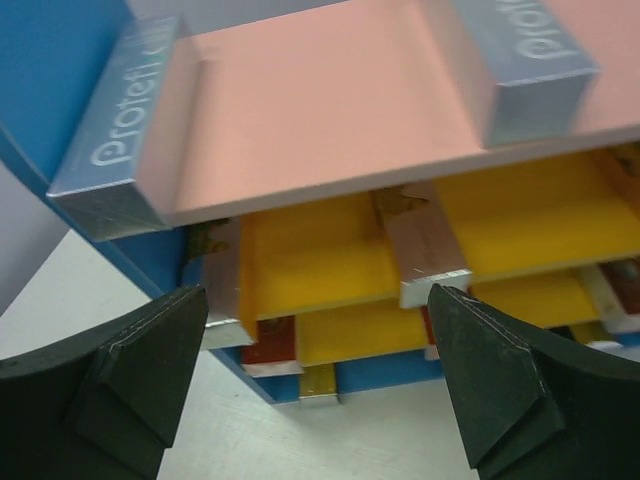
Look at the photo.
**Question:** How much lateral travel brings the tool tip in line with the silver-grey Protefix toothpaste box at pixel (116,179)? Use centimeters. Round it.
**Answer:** left: 9 cm

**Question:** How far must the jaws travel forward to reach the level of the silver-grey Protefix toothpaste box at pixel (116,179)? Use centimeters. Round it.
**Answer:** about 6 cm

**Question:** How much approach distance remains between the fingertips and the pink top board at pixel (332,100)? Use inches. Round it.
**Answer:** about 6 in

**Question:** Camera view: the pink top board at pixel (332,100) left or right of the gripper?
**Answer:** right

